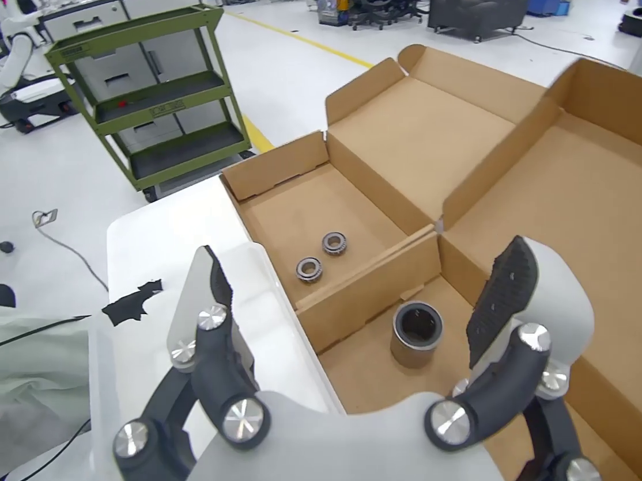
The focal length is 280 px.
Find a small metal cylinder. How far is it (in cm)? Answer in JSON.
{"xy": [416, 323], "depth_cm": 29.9}
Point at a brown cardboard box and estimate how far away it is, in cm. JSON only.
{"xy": [629, 194], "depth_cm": 25.5}
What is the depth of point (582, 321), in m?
0.073
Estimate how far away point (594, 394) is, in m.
0.242
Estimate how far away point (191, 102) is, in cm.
132.7
